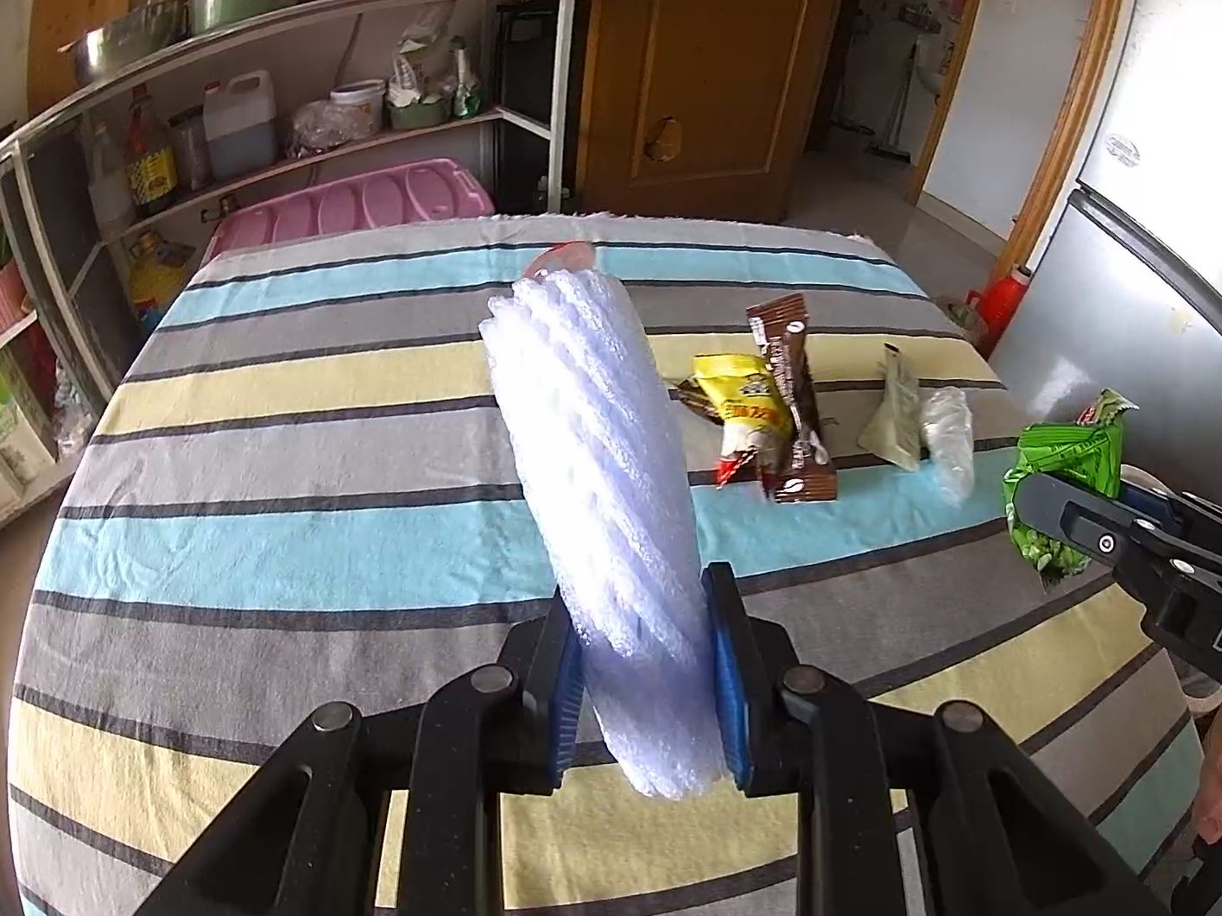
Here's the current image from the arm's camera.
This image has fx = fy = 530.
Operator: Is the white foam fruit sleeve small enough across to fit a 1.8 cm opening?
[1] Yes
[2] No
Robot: 2
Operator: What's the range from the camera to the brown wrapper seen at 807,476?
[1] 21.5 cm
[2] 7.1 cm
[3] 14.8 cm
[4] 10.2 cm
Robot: 1
